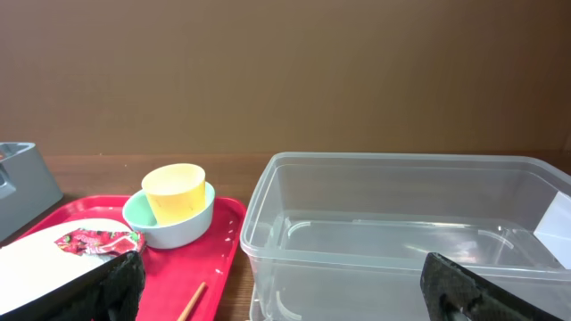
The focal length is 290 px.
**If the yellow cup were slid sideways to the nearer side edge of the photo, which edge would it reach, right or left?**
left

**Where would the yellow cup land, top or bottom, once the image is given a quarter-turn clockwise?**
top

